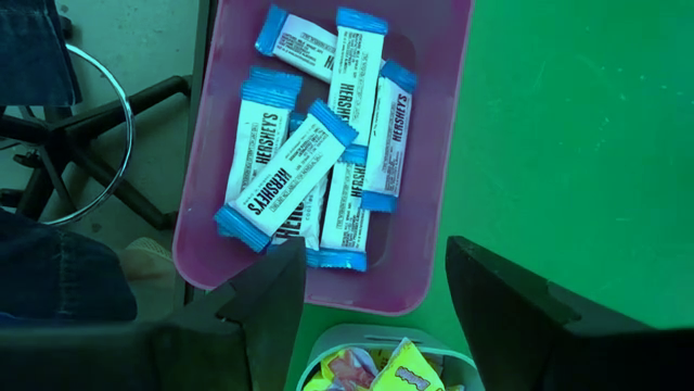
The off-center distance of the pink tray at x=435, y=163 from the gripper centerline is 4 centimetres right.
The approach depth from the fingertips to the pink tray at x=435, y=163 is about 9 centimetres.
